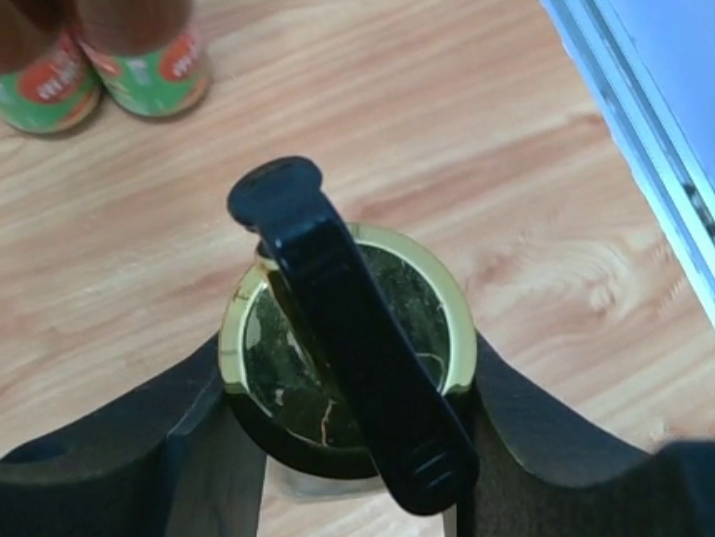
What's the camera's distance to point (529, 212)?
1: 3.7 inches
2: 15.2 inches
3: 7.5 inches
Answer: 2: 15.2 inches
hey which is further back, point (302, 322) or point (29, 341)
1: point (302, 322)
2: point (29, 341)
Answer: 2: point (29, 341)
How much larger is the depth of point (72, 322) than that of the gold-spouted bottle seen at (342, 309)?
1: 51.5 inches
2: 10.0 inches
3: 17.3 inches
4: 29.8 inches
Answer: 2: 10.0 inches
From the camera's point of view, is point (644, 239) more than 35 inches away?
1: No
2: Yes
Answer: 1: No
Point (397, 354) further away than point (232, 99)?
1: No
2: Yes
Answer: 1: No
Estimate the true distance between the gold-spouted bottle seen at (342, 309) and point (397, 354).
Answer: 0.4 inches
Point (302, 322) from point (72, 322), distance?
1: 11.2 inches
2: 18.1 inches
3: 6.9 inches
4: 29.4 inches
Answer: 1: 11.2 inches
